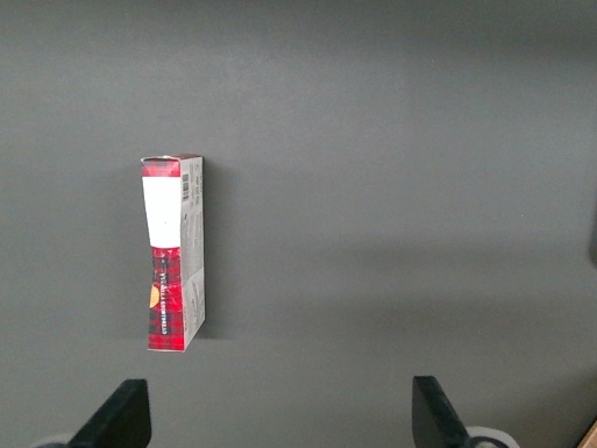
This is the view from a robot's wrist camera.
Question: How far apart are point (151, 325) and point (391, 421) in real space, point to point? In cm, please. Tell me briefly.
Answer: The Euclidean distance from point (151, 325) to point (391, 421) measures 33.0 centimetres.

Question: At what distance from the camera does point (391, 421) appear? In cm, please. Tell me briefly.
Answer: Seen from the camera, point (391, 421) lies at a depth of 57.9 centimetres.

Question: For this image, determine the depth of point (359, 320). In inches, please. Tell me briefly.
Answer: Seen from the camera, point (359, 320) lies at a depth of 21.9 inches.

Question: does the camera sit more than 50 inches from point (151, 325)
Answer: No.

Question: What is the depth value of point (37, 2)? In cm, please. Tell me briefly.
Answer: Along the camera's viewing axis, point (37, 2) is 50.3 centimetres out.

